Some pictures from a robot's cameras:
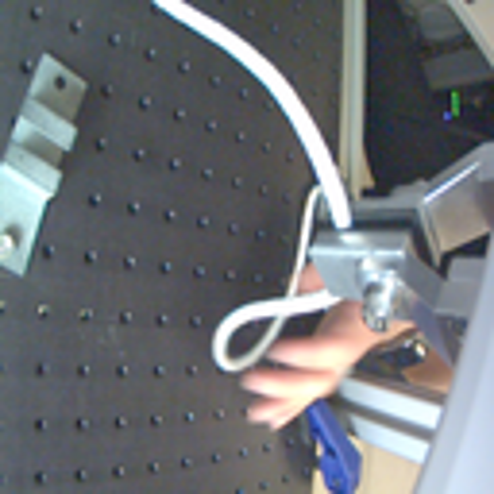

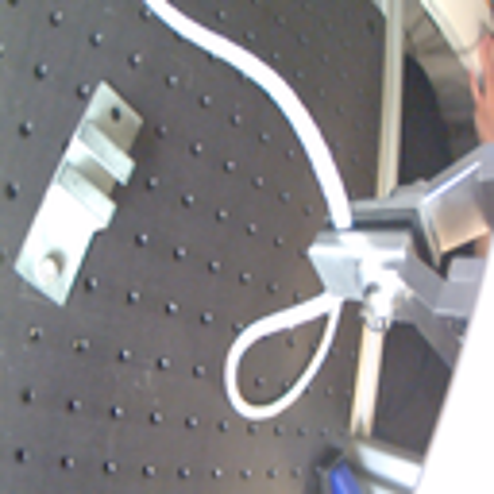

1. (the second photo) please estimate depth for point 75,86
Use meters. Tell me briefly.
Estimated at 0.198 m.
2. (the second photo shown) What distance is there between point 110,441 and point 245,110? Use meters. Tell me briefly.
Somewhere around 0.178 m.
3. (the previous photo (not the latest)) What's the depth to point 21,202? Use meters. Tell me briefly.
Its depth is about 0.192 m.
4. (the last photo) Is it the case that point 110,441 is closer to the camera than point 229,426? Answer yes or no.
Yes.
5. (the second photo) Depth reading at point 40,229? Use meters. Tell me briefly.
Roughly 0.184 m.
